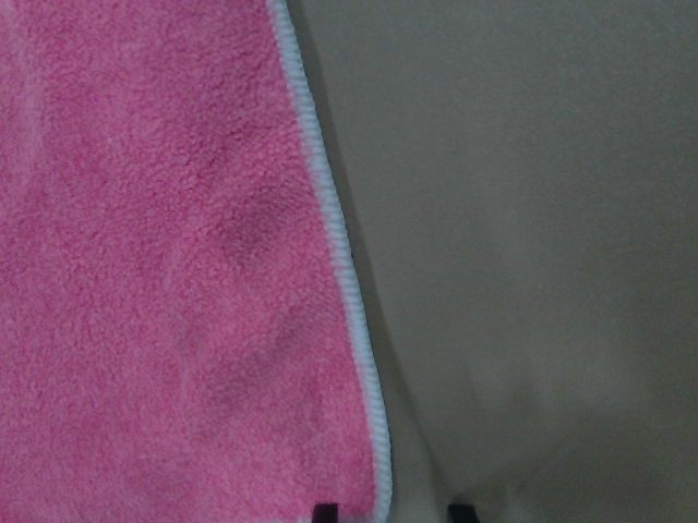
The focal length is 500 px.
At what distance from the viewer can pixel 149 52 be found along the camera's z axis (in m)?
0.170

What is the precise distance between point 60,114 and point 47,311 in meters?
0.075

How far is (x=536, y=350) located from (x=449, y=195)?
49mm

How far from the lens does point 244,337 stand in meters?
0.166

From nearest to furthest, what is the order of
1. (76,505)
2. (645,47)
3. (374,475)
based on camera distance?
(645,47) < (374,475) < (76,505)

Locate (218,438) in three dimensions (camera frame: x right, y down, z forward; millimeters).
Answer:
(-45, 62, 174)

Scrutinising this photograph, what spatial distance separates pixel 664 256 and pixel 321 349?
9.8cm

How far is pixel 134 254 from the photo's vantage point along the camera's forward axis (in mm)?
179

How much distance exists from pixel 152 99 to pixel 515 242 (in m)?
0.127

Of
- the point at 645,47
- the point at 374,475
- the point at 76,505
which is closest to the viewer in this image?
the point at 645,47

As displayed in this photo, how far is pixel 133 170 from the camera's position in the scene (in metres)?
0.176

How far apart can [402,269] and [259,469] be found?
0.277 feet

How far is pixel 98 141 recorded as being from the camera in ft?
0.591

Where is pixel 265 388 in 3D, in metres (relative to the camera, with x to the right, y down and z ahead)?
(-0.028, 0.042, 0.166)

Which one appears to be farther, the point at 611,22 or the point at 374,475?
the point at 374,475

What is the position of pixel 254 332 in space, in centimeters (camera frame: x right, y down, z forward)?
(-3.1, 2.4, 16.5)

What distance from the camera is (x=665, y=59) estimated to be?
0.398 ft

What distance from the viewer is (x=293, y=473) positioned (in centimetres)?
16.5

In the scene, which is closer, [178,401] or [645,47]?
[645,47]

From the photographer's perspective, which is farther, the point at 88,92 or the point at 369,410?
the point at 88,92

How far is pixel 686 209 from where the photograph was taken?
0.123m

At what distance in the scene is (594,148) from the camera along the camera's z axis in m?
0.129

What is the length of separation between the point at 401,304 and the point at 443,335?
0.015m
